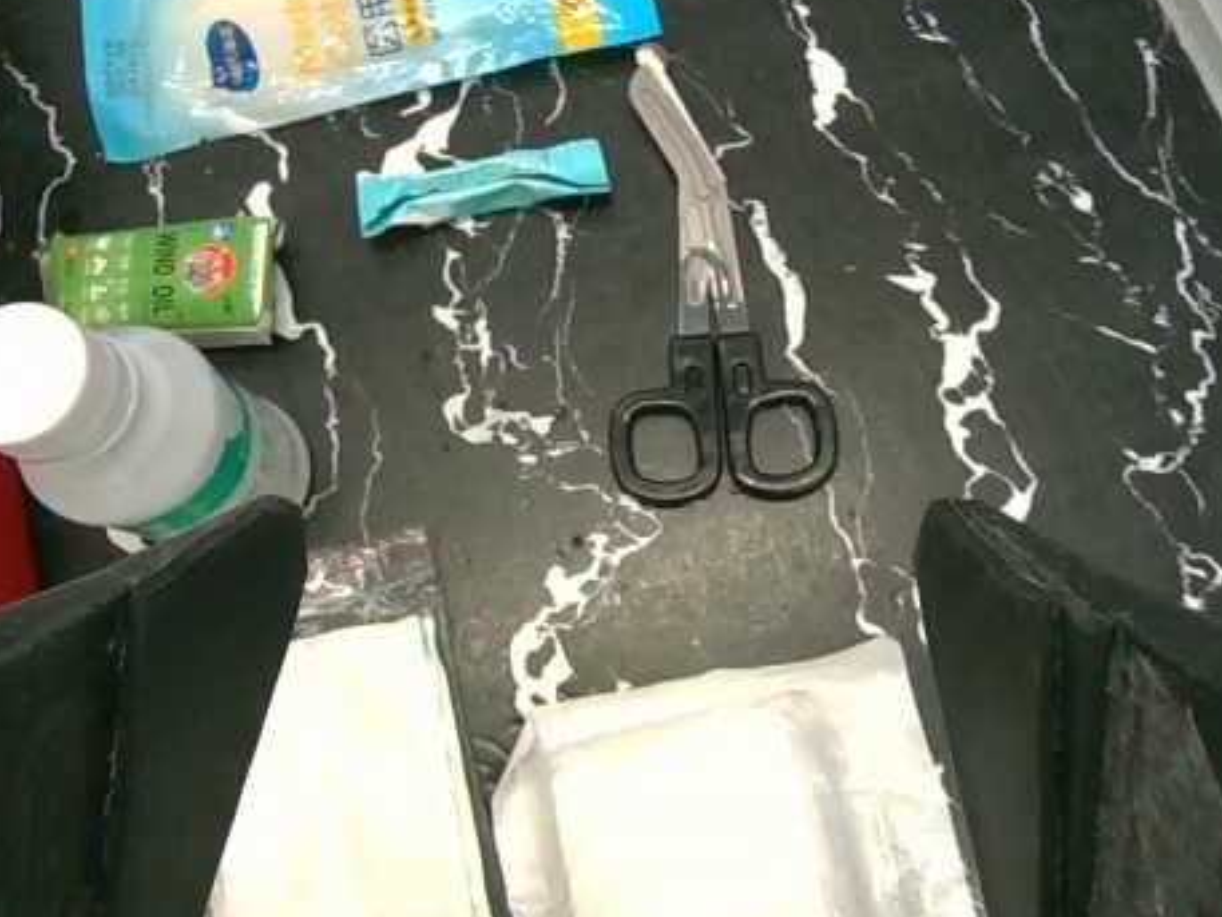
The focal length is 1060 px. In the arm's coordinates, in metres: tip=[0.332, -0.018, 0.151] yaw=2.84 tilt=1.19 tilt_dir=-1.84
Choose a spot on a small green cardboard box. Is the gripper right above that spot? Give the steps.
Small green cardboard box: at (196, 282)
Going straight down, the gripper lands at: (655, 620)
Gap right in the image ~ -0.125 m
Gap up in the image ~ 0.089 m
Image right, in the arm's axes = (cos(yaw), sin(yaw)) = (cos(2.84), sin(2.84)) = (-0.955, 0.297)
Image up, in the arm's axes = (-sin(yaw), cos(yaw)) = (-0.297, -0.955)
Move = gap right * image right + gap up * image up = -0.125 * (-0.955, 0.297) + 0.089 * (-0.297, -0.955) = (0.093, -0.122) m
Target = tip + move = (0.332, -0.018) + (0.093, -0.122) = (0.425, -0.140) m
Distance to move = sqrt(0.093**2 + (-0.122)**2) = 0.153 m
Lined up (within 0.02 m)? 0.153 >= 0.02, so no
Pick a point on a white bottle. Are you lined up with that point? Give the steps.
White bottle: at (124, 429)
Going straight down, the gripper lands at: (655, 620)
Gap right in the image ~ -0.105 m
Gap up in the image ~ 0.030 m
Image right, in the arm's axes = (cos(yaw), sin(yaw)) = (cos(2.84), sin(2.84)) = (-0.955, 0.297)
Image up, in the arm's axes = (-sin(yaw), cos(yaw)) = (-0.297, -0.955)
Move = gap right * image right + gap up * image up = -0.105 * (-0.955, 0.297) + 0.030 * (-0.297, -0.955) = (0.091, -0.060) m
Target = tip + move = (0.332, -0.018) + (0.091, -0.060) = (0.423, -0.078) m
Distance to move = sqrt(0.091**2 + (-0.060)**2) = 0.109 m
Lined up (within 0.02 m)? 0.109 >= 0.02, so no
